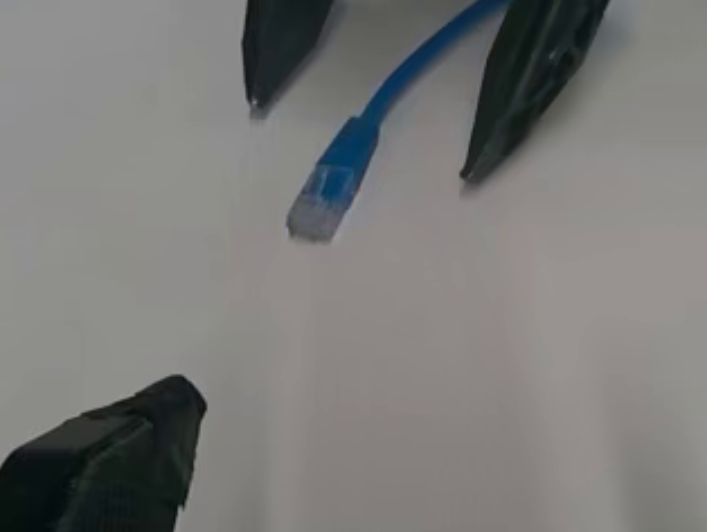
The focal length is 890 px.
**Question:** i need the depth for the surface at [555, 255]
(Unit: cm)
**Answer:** Maybe 21.1 centimetres.

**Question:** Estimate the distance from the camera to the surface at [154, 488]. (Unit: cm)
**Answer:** 8.8 centimetres or so.

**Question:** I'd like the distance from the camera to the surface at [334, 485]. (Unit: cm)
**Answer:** The surface at [334, 485] sits about 18.6 centimetres away.

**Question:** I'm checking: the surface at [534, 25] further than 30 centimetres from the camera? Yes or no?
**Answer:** no

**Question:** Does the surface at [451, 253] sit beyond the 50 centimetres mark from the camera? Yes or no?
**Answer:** no

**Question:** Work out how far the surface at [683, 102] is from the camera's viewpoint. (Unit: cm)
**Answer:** That's 23.4 centimetres.

